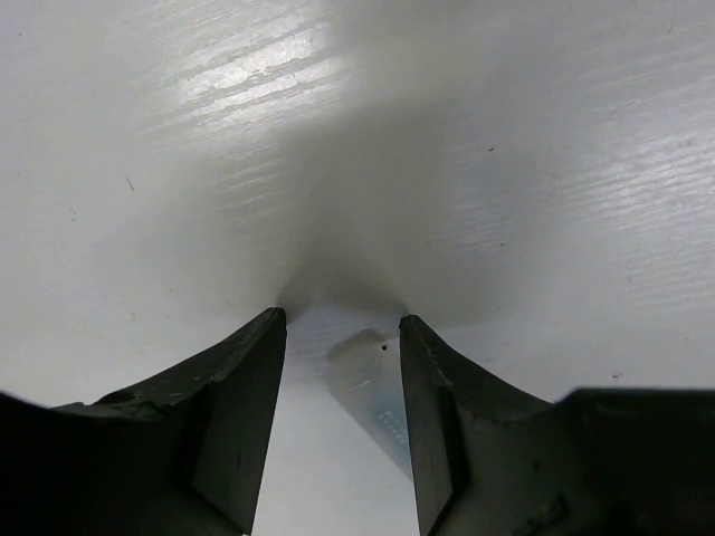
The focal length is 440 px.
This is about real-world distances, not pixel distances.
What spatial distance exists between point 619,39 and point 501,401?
9.5 centimetres

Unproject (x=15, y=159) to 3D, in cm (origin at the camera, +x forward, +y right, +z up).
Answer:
(12.9, -10.2, 3.4)

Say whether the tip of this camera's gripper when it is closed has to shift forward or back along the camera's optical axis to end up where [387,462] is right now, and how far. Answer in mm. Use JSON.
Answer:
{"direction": "forward", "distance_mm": 33}

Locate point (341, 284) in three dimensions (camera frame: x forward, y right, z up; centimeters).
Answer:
(14.3, -0.5, -0.4)

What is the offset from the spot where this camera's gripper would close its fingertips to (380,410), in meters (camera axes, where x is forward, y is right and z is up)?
(0.018, 0.015, -0.036)

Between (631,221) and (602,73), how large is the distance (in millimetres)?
44

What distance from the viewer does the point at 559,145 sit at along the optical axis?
12.0 cm

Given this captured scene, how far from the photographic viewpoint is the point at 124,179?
13.0 cm

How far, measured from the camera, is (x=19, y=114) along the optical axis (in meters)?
0.12

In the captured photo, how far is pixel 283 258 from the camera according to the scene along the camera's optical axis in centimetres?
14.0

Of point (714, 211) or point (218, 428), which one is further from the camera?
point (714, 211)

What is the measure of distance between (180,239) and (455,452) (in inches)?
4.28

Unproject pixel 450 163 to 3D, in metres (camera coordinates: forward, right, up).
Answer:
(0.124, 0.026, 0.031)

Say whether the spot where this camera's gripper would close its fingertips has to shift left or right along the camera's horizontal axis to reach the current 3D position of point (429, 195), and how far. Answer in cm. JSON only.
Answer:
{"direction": "right", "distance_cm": 2.7}

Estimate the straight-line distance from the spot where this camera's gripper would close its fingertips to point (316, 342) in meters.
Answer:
0.01

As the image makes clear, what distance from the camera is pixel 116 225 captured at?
5.40 inches

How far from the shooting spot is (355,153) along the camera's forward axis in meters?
0.12

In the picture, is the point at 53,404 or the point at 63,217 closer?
the point at 63,217

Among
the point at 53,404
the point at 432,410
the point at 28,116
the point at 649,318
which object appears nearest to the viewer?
the point at 432,410

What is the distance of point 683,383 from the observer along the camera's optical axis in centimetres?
15.7

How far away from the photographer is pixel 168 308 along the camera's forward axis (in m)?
0.15

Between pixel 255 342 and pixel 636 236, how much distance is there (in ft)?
0.38

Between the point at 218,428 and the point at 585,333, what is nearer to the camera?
the point at 218,428

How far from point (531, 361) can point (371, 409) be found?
0.201ft

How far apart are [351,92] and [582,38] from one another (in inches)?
2.32

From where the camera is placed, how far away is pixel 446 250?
0.14 m

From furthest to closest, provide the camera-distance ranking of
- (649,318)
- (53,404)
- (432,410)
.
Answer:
1. (53,404)
2. (649,318)
3. (432,410)
